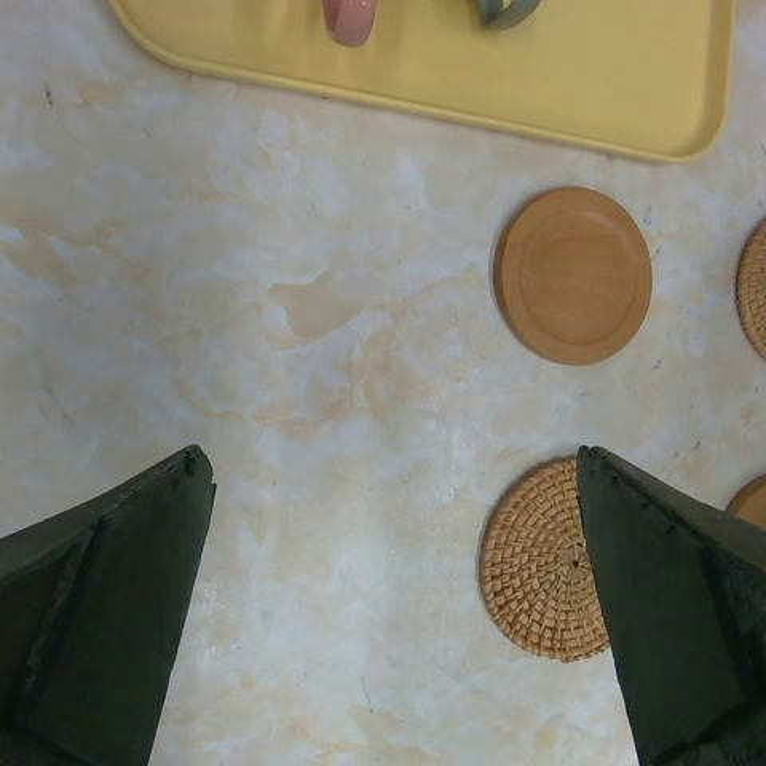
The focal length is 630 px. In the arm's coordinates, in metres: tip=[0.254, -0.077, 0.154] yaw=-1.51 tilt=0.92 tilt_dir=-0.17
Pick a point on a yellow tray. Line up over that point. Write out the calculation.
Yellow tray: at (615, 75)
Spot straight below the gripper: (310, 432)
Offset right in the image ≈ 0.158 m
Offset up in the image ≈ 0.182 m
Image right, in the arm's axes = (cos(yaw), sin(yaw)) = (cos(-1.51), sin(-1.51)) = (0.061, -0.998)
Image up, in the arm's axes = (-sin(yaw), cos(yaw)) = (0.998, 0.061)
Move = offset right × image right + offset up × image up = 0.158 × (0.061, -0.998) + 0.182 × (0.998, 0.061) = (0.191, -0.147) m
Target = tip + move = (0.254, -0.077) + (0.191, -0.147) = (0.445, -0.224) m
Distance to move = √(0.191² + (-0.147)²) = 0.241 m
Lined up before moving (within 0.02 m)? 0.241 ≥ 0.02, so no
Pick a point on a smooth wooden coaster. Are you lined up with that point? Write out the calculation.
Smooth wooden coaster: at (572, 275)
Spot straight below the gripper: (310, 432)
Offset right in the image ≈ 0.133 m
Offset up in the image ≈ 0.077 m
Image right, in the arm's axes = (cos(yaw), sin(yaw)) = (cos(-1.51), sin(-1.51)) = (0.061, -0.998)
Image up, in the arm's axes = (-sin(yaw), cos(yaw)) = (0.998, 0.061)
Move = offset right × image right + offset up × image up = 0.133 × (0.061, -0.998) + 0.077 × (0.998, 0.061) = (0.085, -0.128) m
Target = tip + move = (0.254, -0.077) + (0.085, -0.128) = (0.339, -0.205) m
Distance to move = √(0.085² + (-0.128)²) = 0.154 m
Lined up (within 0.02 m)? 0.154 ≥ 0.02, so no
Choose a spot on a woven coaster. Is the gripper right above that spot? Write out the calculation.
Woven coaster: at (540, 597)
Spot straight below the gripper: (310, 432)
Offset right in the image ≈ 0.119 m
Offset up in the image ≈ -0.088 m
Image right, in the arm's axes = (cos(yaw), sin(yaw)) = (cos(-1.51), sin(-1.51)) = (0.061, -0.998)
Image up, in the arm's axes = (-sin(yaw), cos(yaw)) = (0.998, 0.061)
Move = offset right × image right + offset up × image up = 0.119 × (0.061, -0.998) + (-0.088) × (0.998, 0.061) = (-0.081, -0.124) m
Target = tip + move = (0.254, -0.077) + (-0.081, -0.124) = (0.173, -0.201) m
Distance to move = √((-0.081)² + (-0.124)²) = 0.148 m
Lined up (within 0.02 m)? 0.148 ≥ 0.02, so no
